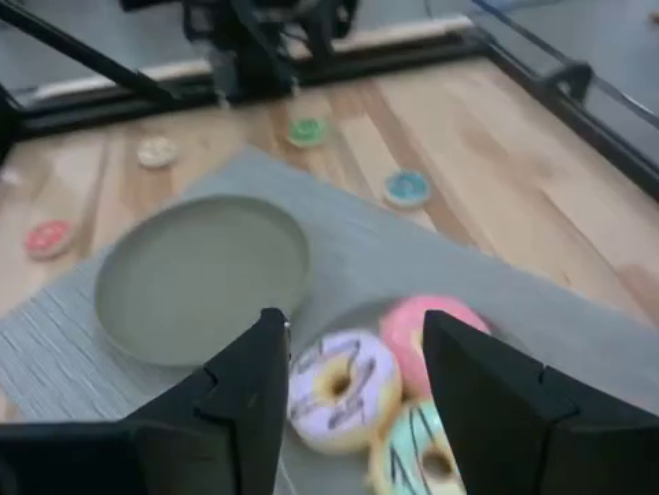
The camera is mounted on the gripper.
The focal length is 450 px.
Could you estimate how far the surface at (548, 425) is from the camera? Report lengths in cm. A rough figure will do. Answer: It's roughly 6 centimetres from the lens.
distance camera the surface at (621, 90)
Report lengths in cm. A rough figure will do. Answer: The depth is 227 centimetres.
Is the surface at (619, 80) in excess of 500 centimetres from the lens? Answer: No
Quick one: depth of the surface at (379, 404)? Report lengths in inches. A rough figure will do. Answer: 11 inches or so.
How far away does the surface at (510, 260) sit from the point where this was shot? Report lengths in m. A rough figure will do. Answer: 0.42 metres, roughly.
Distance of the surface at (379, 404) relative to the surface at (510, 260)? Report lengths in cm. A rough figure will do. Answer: About 22 centimetres, straight-line.
